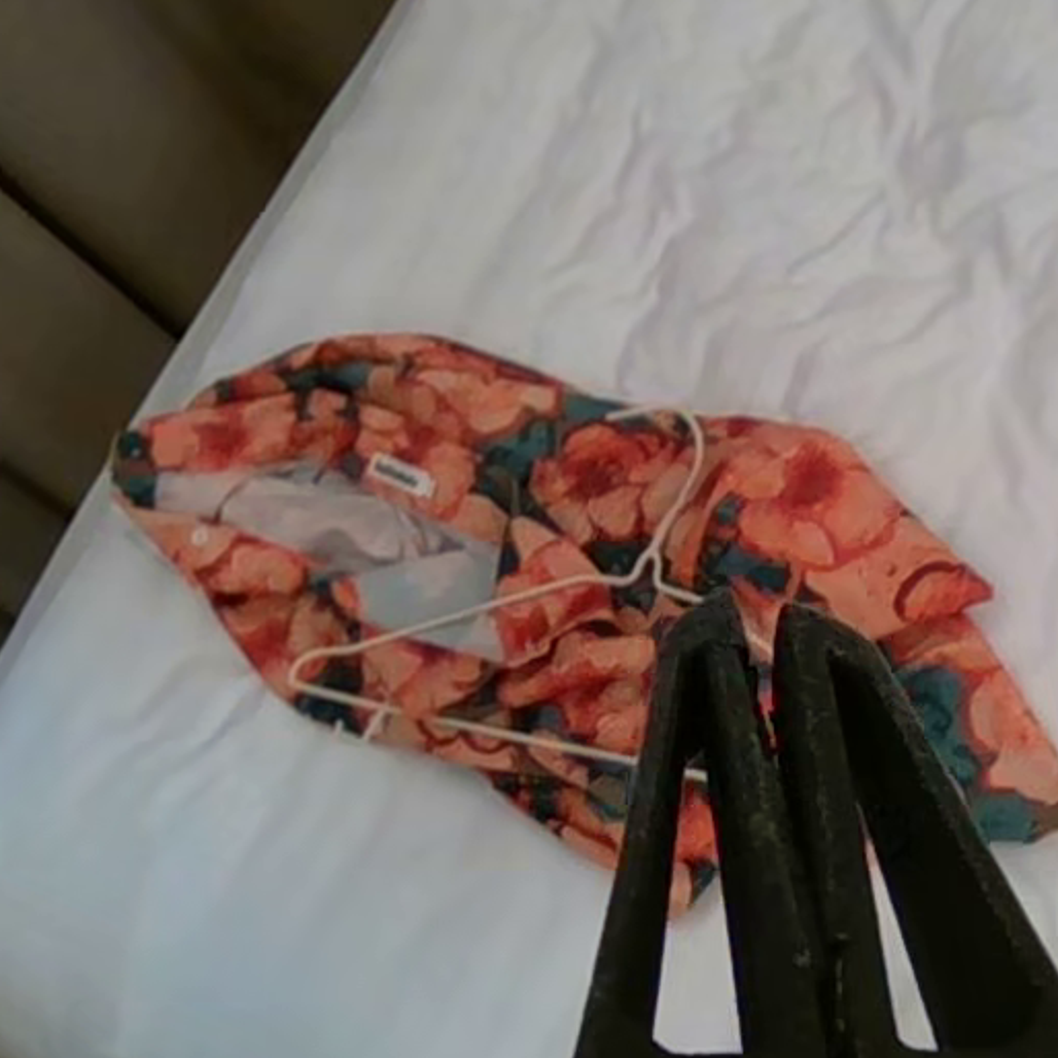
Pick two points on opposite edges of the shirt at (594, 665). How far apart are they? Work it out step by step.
Real span ~ 27.8 cm
Opposite edges: (553, 833), (657, 409)
Apparent span = sqrt((657 - 553)**2 + (833 - 409)**2) = 437 px
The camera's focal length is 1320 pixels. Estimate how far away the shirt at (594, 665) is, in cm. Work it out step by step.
Depth = focal length * real span / apparent span = 1320 * 27.8 / 437 = 84.0 cm
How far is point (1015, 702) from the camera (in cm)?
70.4
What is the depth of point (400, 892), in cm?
78.4
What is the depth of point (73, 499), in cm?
127.9
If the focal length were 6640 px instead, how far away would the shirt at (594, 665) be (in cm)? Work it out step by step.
Depth = focal length * real span / apparent span = 6640 * 27.8 / 437 = 422.4 cm
